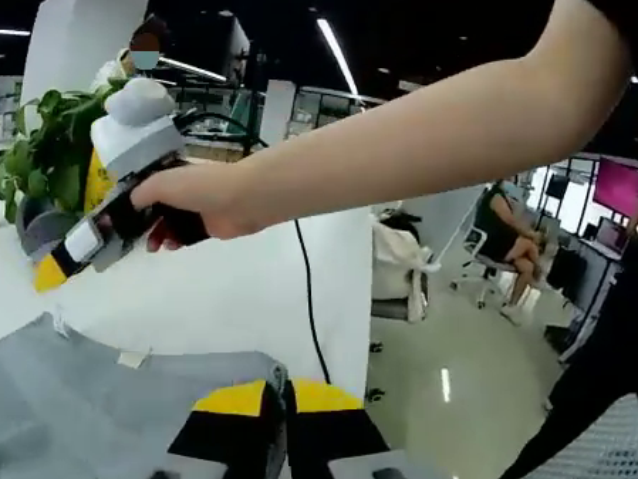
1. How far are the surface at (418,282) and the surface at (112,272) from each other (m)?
0.848 m
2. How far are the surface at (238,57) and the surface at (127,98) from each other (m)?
1.737 m
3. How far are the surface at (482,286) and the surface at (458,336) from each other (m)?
0.863 m
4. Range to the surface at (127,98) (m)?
0.168 m
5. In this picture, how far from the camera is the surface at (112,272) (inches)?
14.0 in
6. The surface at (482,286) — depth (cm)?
248.4 cm
